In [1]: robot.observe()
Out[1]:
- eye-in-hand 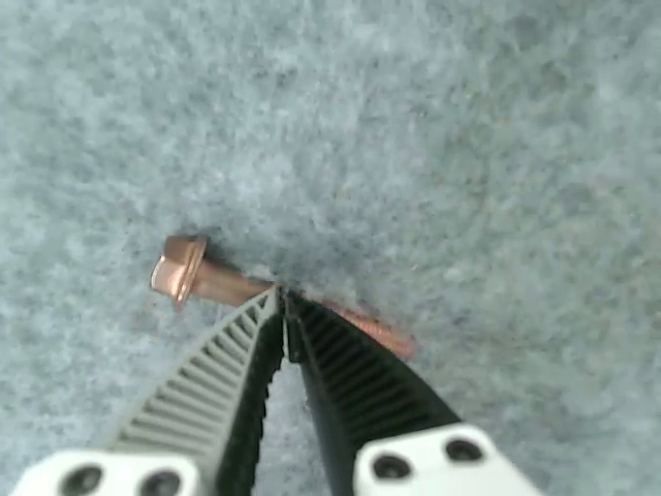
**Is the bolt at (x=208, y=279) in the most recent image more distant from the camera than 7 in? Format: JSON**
{"estimate": false}

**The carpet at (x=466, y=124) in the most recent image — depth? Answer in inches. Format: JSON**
{"estimate_in": 4.6}

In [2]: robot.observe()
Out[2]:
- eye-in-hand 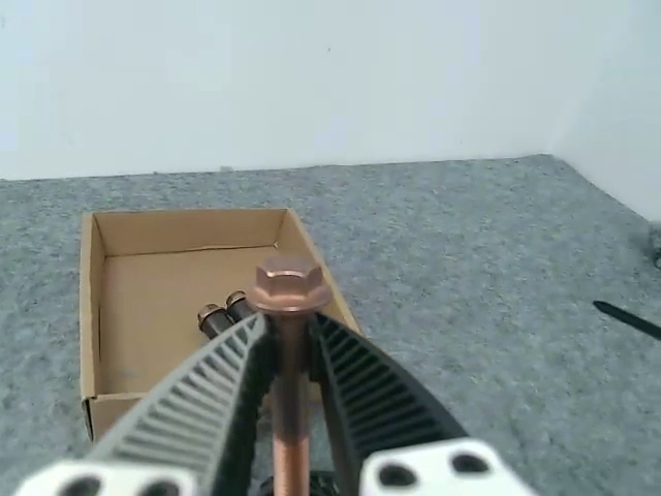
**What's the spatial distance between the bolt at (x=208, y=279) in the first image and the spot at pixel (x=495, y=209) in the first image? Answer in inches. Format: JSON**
{"estimate_in": 3.0}

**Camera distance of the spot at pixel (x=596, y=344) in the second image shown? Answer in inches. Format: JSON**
{"estimate_in": 14.9}

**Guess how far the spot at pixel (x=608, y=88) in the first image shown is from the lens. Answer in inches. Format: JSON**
{"estimate_in": 4.6}

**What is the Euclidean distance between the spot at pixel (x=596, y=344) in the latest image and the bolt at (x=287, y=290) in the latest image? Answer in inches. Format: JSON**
{"estimate_in": 14.0}

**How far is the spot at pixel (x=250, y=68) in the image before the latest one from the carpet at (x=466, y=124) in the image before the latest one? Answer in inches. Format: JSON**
{"estimate_in": 2.1}

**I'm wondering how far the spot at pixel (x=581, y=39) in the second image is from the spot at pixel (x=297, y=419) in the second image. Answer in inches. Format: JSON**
{"estimate_in": 25.8}

